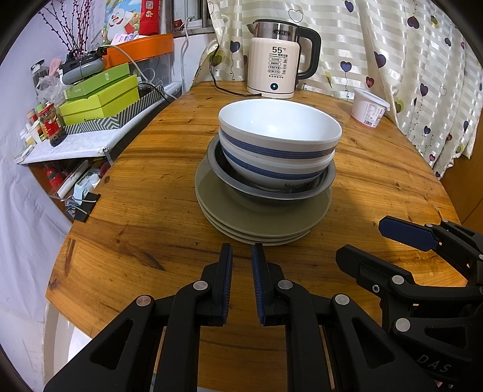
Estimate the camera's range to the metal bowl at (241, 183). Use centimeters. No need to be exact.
I'd say 14 centimeters.

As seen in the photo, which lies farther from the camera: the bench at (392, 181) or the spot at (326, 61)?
My answer is the spot at (326, 61).

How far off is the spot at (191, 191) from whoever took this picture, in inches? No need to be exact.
The spot at (191, 191) sits about 9 inches away.

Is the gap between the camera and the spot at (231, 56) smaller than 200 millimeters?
no

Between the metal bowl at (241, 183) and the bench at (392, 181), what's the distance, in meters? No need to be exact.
Roughly 0.31 meters.

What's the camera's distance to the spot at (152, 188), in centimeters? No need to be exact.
I'd estimate 23 centimeters.

